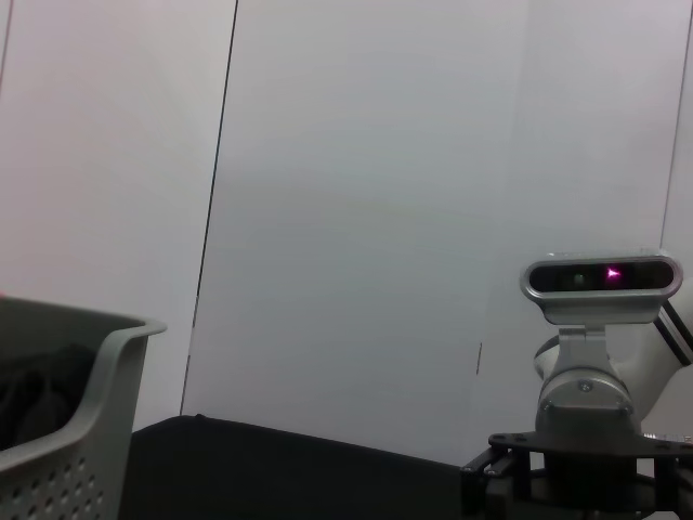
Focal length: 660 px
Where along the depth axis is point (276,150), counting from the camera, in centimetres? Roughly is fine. 82 cm
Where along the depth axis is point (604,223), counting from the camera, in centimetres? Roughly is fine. 77 cm
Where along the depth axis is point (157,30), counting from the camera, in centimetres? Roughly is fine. 65 cm
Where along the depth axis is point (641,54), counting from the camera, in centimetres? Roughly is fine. 78 cm
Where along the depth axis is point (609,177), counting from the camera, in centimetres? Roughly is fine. 77 cm
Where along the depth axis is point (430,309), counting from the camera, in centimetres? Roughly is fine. 80 cm
